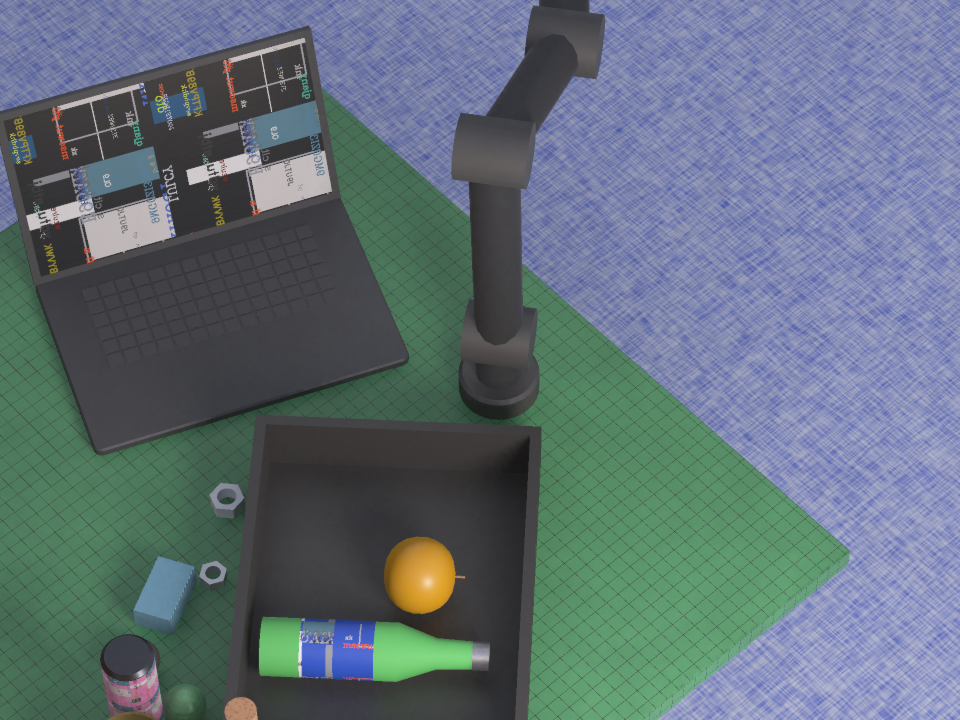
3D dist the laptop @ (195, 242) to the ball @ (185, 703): 2.0 feet.
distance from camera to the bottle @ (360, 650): 11.1 feet.
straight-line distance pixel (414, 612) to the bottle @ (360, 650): 0.3 feet.
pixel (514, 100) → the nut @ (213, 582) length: 2.0 feet.
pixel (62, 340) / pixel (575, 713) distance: 2.4 feet.
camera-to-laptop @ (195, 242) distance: 12.3 feet.
